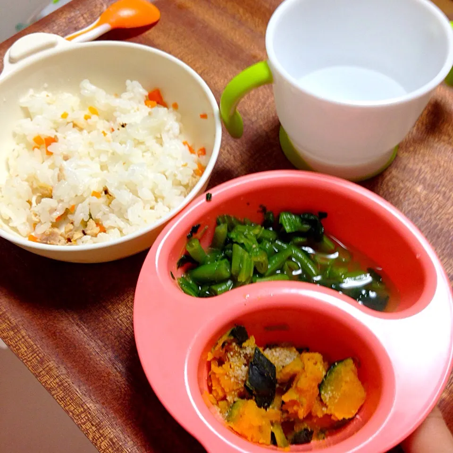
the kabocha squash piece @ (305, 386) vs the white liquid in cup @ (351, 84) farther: white liquid in cup
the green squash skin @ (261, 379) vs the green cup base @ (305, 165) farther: green cup base
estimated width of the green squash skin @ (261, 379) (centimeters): 1.3
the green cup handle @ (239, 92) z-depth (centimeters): 32.1
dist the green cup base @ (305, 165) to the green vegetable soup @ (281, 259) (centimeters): 5.6
